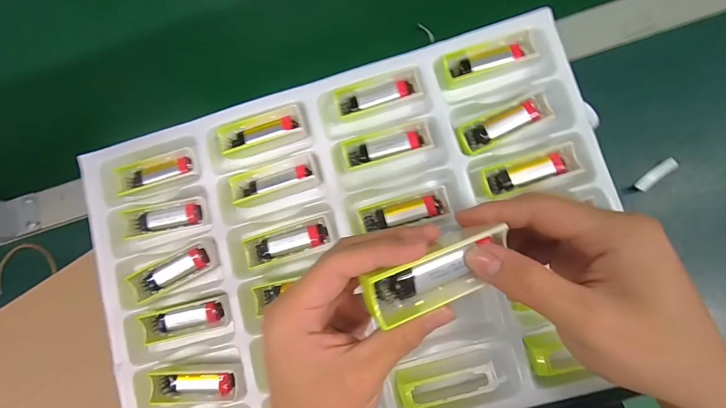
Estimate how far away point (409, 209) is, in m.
0.31
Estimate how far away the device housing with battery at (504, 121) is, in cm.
31.4
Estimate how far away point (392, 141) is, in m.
0.32
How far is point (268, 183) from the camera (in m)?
0.32
